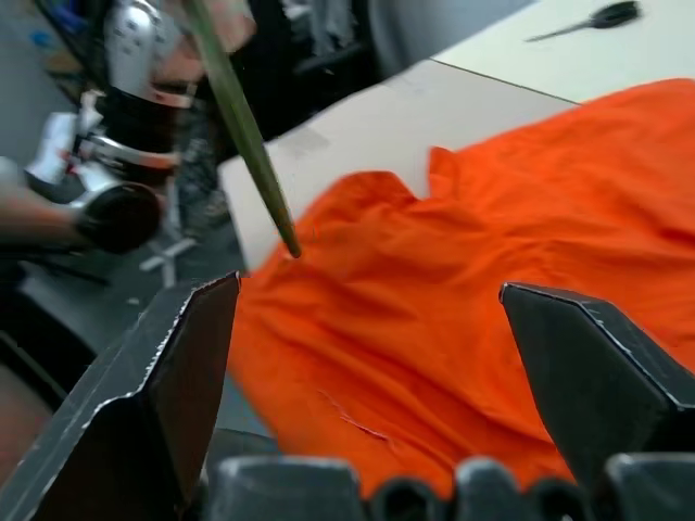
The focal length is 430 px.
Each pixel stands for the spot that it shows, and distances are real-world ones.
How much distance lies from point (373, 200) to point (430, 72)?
380mm

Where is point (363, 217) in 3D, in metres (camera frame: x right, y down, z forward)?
(0.019, -0.037, 0.382)

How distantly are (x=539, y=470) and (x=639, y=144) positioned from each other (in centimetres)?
28.1

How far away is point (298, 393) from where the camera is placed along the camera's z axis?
289 millimetres

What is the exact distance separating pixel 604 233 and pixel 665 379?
27.9 cm

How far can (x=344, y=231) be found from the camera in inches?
14.60

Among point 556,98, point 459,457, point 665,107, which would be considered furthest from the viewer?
point 556,98

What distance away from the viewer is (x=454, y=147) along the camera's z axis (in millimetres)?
480

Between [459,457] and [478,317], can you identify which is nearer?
[459,457]

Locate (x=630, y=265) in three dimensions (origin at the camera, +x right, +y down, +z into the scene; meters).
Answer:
(0.185, 0.004, 0.272)

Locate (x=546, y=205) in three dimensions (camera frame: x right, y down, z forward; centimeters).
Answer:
(16.4, -4.3, 34.1)

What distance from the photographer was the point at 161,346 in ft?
0.21

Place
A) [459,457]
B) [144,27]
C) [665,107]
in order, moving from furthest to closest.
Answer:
[665,107] → [144,27] → [459,457]

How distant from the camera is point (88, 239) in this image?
0.33 m

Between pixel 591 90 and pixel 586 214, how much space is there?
222mm

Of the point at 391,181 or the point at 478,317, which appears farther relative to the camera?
the point at 391,181

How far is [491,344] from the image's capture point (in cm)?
26.8

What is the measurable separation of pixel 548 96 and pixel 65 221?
1.642 feet

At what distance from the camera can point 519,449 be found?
21.6 cm

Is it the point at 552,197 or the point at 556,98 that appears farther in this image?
the point at 556,98

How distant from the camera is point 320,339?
324mm

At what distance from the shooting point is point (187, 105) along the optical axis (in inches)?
13.16

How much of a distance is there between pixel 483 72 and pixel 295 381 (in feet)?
1.69
